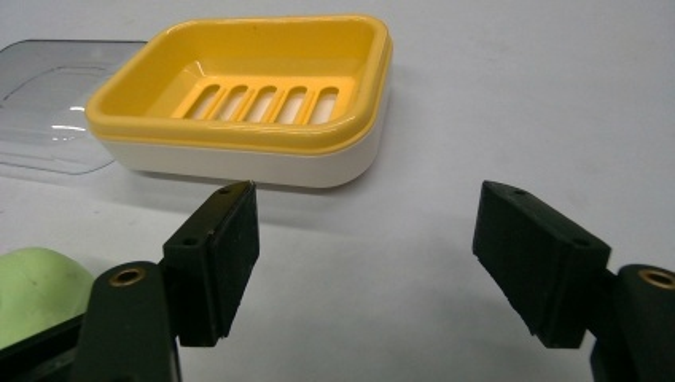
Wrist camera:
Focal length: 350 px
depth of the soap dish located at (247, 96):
0.19 m
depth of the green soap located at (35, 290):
0.10 m
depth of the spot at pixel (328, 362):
0.11 m
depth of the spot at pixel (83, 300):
0.11 m
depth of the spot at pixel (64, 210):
0.16 m
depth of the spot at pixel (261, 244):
0.14 m
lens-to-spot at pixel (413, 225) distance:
0.14 m
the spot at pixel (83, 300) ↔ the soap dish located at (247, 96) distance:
0.12 m
